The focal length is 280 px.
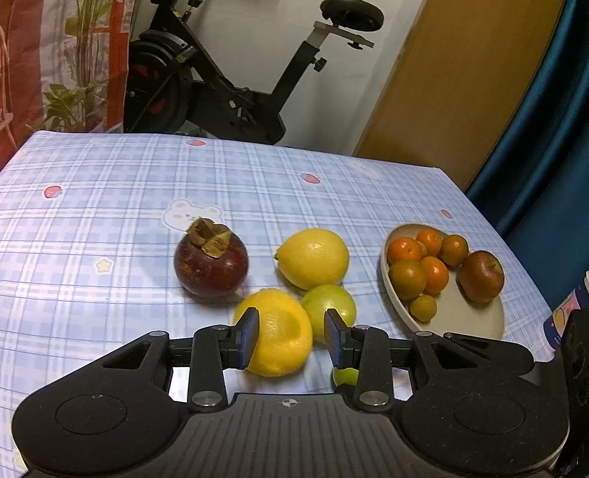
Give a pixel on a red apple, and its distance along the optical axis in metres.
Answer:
[481,276], 0.287 metres

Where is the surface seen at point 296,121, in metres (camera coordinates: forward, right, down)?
(1.251, 0.008, -0.549)

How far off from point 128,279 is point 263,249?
134 mm

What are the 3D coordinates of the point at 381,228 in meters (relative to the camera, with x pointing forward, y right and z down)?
(0.369, 0.117, -0.014)

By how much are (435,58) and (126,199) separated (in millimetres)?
639

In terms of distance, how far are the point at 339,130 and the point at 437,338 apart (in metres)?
1.299

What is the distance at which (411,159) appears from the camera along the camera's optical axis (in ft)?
2.132

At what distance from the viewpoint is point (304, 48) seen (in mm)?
779

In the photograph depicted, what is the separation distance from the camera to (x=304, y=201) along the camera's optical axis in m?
0.360

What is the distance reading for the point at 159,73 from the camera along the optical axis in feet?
2.833

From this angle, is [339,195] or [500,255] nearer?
[339,195]

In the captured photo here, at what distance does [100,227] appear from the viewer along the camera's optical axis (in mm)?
237

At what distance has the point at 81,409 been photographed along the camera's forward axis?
43mm

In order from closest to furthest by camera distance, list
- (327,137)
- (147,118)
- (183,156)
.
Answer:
(183,156)
(147,118)
(327,137)

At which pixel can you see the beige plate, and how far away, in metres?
(467, 317), 0.291 metres

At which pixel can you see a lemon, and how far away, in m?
[280, 333], 0.173 m

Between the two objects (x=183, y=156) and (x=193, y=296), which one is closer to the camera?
(x=193, y=296)

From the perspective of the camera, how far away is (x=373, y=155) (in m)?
0.670

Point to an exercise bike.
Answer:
[227,86]

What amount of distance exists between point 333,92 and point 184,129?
0.704 metres

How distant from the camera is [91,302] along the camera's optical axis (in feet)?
0.610

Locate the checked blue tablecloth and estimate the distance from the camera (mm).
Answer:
(105, 203), 260 mm
